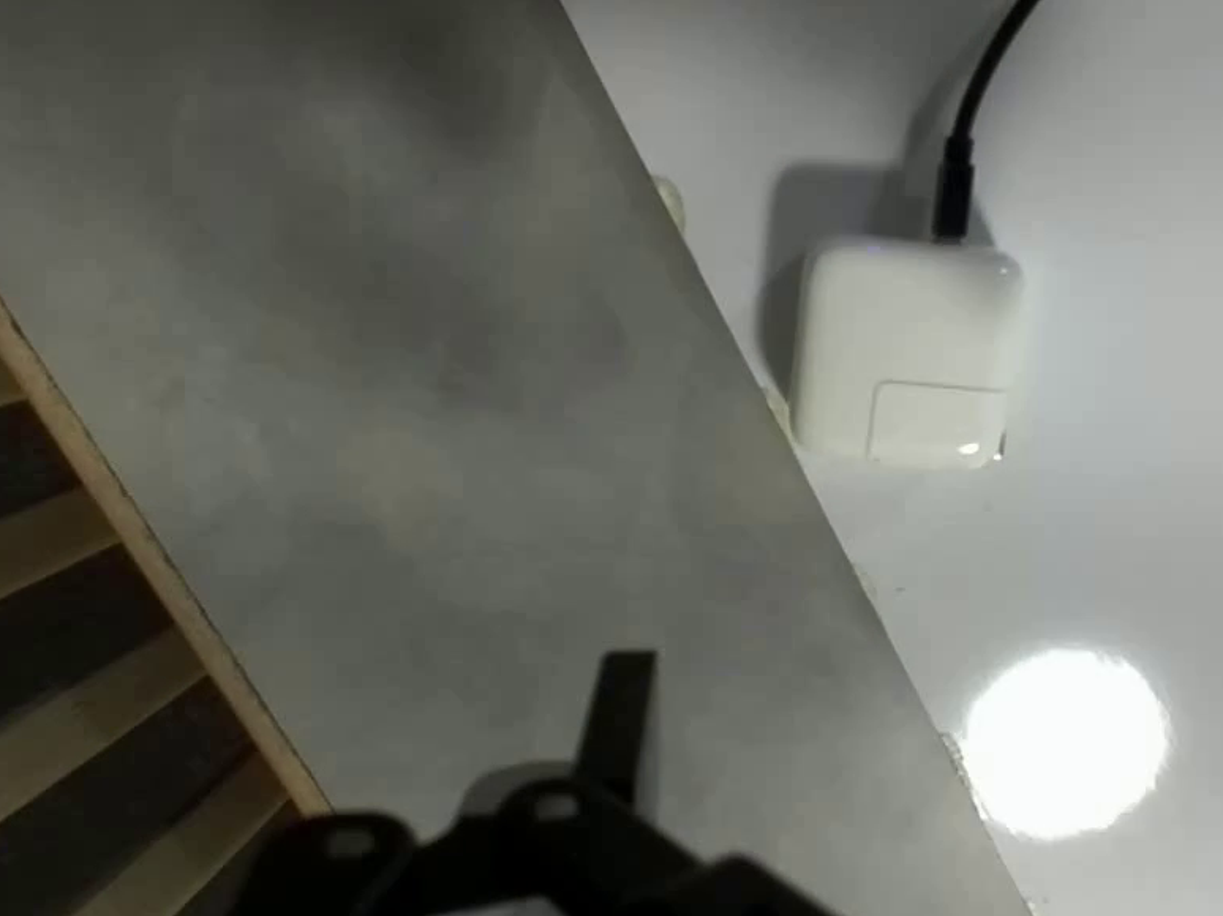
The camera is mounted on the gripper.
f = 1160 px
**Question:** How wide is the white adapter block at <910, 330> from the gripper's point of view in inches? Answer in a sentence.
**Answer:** The white adapter block at <910, 330> measures 2 in across.

